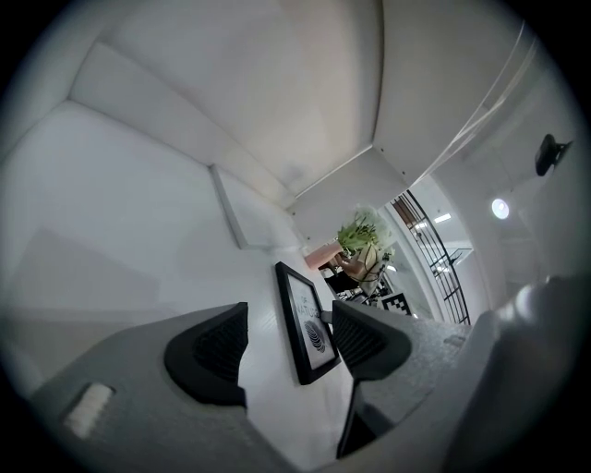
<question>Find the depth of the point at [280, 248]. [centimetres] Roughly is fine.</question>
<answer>About 33 centimetres.</answer>
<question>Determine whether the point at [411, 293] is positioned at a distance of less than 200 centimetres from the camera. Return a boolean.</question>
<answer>False</answer>
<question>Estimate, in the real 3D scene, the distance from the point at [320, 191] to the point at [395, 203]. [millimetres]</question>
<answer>About 4652 millimetres.</answer>
